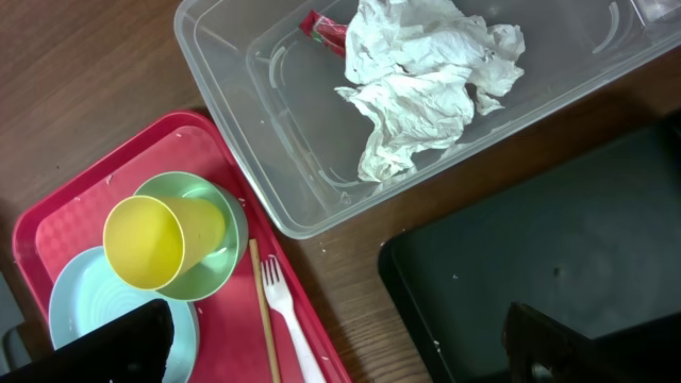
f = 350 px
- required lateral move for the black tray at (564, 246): right
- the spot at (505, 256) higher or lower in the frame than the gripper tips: higher
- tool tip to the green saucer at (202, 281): 26.8 cm
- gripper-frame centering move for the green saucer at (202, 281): left by 12.9 cm, down by 14.2 cm
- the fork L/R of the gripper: left
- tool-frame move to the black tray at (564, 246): right by 19.3 cm, down by 9.3 cm, forward by 17.6 cm
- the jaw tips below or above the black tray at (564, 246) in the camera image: below
